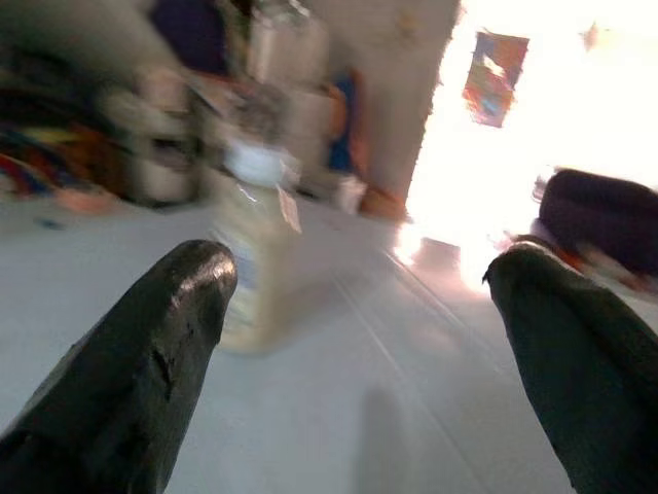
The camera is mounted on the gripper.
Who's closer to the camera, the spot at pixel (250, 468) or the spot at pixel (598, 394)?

spot at pixel (598, 394)

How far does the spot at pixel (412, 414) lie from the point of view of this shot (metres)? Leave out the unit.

0.255

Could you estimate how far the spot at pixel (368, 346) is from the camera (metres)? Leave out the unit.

0.323

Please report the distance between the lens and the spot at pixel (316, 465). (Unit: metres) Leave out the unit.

0.204

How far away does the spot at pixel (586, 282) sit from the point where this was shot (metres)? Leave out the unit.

0.076

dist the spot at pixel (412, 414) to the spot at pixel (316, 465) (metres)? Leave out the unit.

0.077

